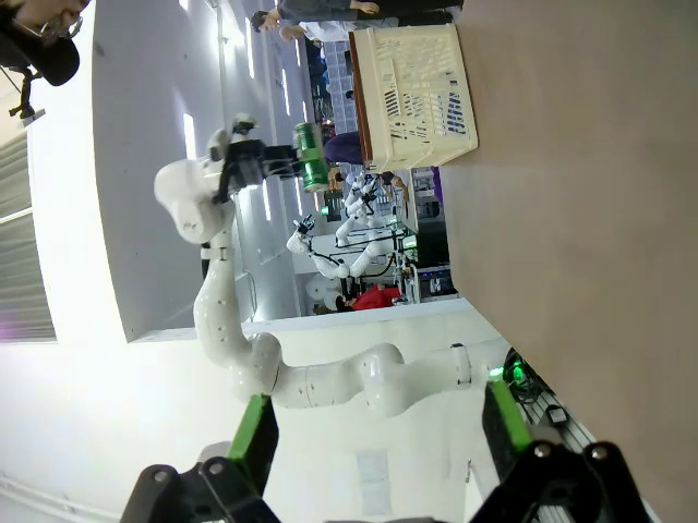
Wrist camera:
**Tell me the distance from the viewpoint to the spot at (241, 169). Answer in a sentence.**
The spot at (241, 169) sits 725 millimeters from the camera.

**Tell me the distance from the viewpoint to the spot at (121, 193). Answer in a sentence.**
The spot at (121, 193) sits 1983 millimeters from the camera.

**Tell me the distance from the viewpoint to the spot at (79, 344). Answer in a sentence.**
The spot at (79, 344) sits 1927 millimeters from the camera.

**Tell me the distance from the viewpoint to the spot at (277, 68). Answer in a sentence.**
The spot at (277, 68) sits 4786 millimeters from the camera.

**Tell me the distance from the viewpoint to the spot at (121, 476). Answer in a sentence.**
The spot at (121, 476) sits 2081 millimeters from the camera.

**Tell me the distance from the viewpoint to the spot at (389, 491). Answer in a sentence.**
The spot at (389, 491) sits 1845 millimeters from the camera.

